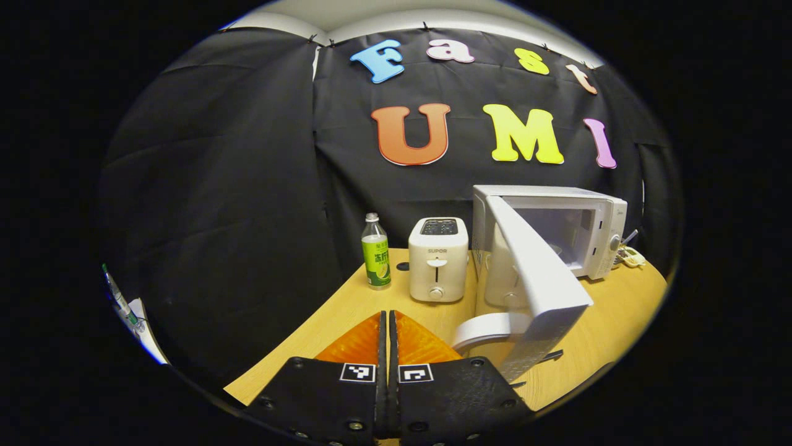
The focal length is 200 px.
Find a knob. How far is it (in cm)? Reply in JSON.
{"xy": [435, 293], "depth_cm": 36.7}
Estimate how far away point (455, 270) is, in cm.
35.2
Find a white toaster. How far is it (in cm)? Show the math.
Position in the image: (438, 236)
Endpoints: (409, 259), (467, 259)
Span in pixels = 467 - 409 = 58 px
Physical span ≈ 11.0 cm
Depth = focal length × physical span / span in pixels = 200 × 11.0 / 58 = 37.9 cm
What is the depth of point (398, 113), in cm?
64.2
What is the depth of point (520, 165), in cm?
60.8
